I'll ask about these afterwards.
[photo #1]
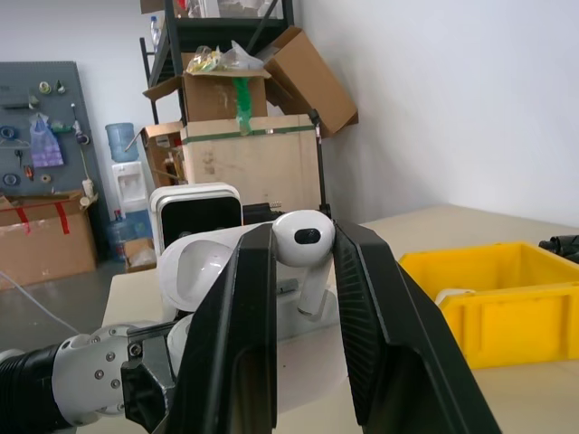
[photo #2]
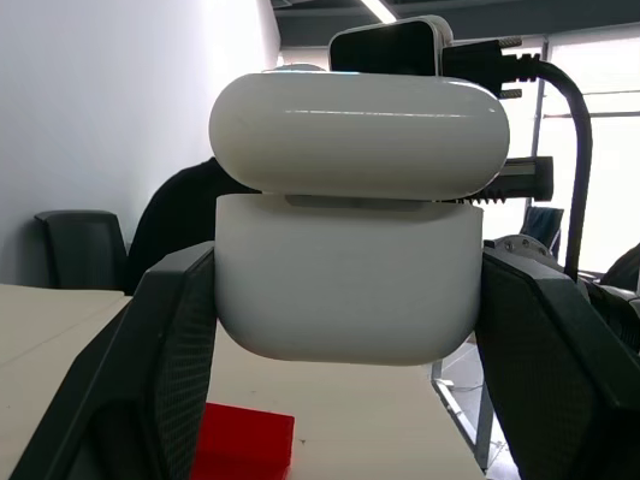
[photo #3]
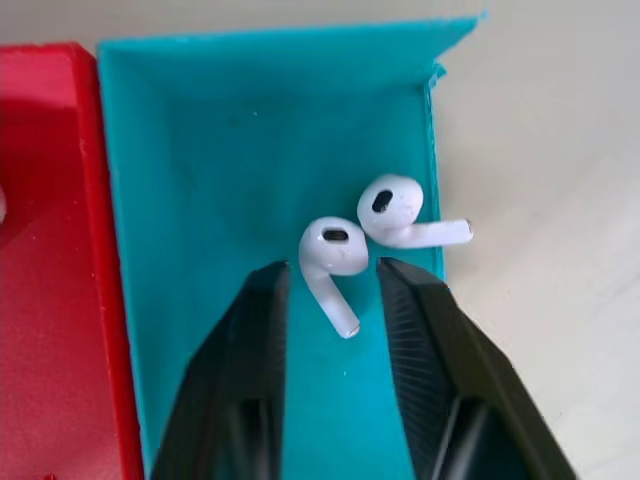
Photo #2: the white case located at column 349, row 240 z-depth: 8.6 cm
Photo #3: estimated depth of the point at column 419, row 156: 12.1 cm
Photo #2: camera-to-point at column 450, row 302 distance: 8.6 cm
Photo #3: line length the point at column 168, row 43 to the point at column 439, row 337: 8.0 cm
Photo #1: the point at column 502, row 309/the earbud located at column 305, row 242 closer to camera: the earbud located at column 305, row 242
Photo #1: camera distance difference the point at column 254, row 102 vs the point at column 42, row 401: 91.2 cm
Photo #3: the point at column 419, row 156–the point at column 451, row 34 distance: 4.0 cm
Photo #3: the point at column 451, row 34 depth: 8.7 cm
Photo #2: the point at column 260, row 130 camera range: 7.6 cm
